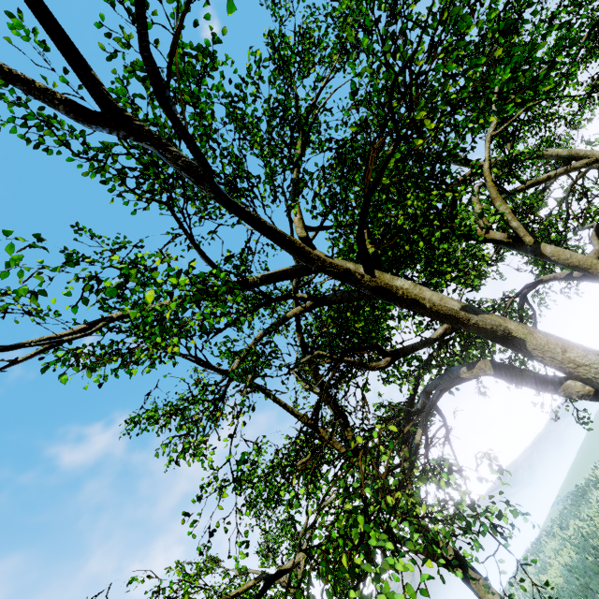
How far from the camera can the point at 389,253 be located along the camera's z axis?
309 inches

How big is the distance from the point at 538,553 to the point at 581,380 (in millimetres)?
44037

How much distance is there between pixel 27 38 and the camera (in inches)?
204

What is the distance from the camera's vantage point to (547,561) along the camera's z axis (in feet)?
87.0

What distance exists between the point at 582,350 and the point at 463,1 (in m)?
24.9

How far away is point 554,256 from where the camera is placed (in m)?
7.92

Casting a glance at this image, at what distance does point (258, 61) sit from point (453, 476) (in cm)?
1036

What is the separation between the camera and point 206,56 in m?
5.70

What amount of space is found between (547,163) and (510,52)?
81.6ft

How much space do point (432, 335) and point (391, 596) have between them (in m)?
3.92

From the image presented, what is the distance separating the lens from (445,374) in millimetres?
7125

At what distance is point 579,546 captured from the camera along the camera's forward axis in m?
19.9

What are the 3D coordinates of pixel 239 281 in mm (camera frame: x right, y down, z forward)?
(-1649, -498, 8180)

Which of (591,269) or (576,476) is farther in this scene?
(576,476)

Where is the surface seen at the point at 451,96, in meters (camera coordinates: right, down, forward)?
(2.59, -3.45, 5.10)

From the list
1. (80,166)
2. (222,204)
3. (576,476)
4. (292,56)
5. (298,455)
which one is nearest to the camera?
(222,204)

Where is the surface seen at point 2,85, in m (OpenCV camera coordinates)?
(-5.72, -4.12, 5.77)

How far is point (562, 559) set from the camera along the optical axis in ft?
73.7

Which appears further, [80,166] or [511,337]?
[80,166]

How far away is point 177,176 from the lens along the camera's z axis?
23.7 feet

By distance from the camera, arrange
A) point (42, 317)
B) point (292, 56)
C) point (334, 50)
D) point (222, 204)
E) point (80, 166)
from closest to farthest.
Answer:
point (222, 204) < point (42, 317) < point (80, 166) < point (292, 56) < point (334, 50)

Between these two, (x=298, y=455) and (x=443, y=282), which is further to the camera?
(x=298, y=455)

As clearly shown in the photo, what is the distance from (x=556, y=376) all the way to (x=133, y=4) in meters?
10.3
